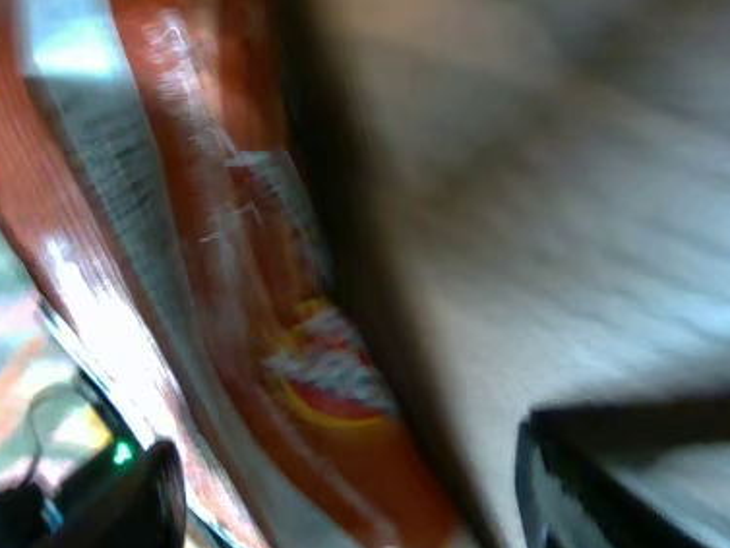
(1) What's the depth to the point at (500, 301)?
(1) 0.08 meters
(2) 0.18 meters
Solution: (1)
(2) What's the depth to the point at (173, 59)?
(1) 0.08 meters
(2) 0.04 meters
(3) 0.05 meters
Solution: (1)
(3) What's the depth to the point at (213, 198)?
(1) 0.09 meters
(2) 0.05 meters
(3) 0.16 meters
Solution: (1)
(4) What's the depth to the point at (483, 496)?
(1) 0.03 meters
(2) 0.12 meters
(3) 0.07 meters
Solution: (2)
